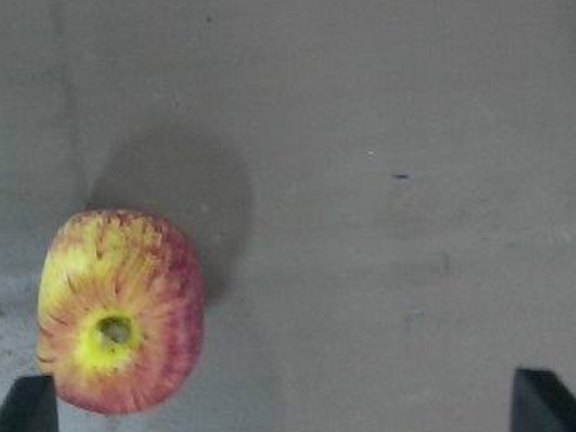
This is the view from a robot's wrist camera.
Query: Side offset from my fingertips to the apple?
Result: 4.8 centimeters left.
